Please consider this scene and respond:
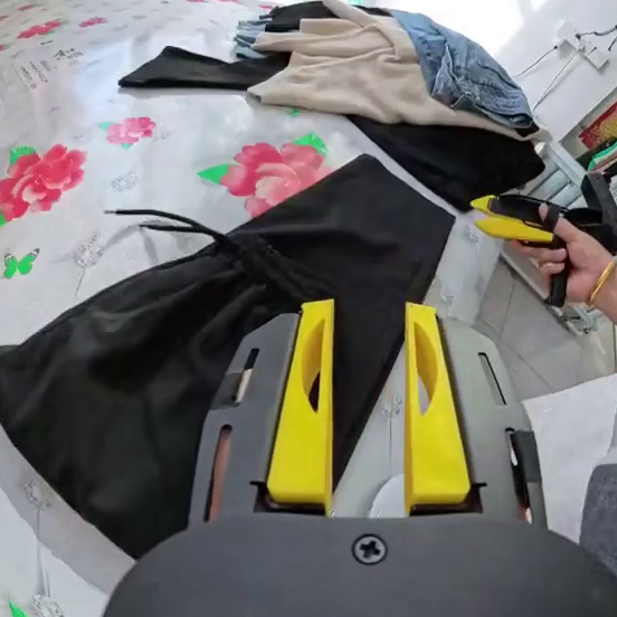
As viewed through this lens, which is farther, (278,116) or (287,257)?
(278,116)

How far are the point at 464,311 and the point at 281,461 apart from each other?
45.3cm

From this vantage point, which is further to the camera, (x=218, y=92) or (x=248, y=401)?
(x=218, y=92)

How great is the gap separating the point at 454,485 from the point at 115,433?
0.281 metres

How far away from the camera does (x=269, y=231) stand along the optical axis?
39.0 cm

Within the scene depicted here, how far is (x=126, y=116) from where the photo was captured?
1.472 feet

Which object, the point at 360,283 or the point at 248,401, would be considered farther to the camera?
the point at 360,283

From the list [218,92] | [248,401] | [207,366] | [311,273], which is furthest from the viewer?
[218,92]

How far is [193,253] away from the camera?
36.3 centimetres

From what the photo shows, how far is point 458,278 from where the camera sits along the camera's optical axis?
47.9cm

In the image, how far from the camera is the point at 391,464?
1.014ft

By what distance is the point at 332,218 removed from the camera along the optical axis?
441 mm

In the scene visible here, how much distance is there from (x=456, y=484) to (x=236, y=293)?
30.5 centimetres

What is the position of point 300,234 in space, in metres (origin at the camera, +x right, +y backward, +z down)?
(-0.012, -0.402, -0.096)

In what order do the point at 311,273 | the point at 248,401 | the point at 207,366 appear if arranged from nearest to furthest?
the point at 248,401, the point at 207,366, the point at 311,273

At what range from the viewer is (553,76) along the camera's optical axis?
3.843 ft

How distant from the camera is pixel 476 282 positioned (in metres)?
0.492

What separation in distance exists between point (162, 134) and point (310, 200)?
0.274 m

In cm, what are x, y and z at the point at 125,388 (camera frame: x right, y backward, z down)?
(-16.9, -26.2, 7.1)

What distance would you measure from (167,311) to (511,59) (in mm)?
2265

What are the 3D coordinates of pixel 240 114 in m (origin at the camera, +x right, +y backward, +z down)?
(-0.143, -0.532, -0.361)

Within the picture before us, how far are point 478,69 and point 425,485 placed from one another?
0.936m

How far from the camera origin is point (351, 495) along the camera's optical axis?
0.932 feet
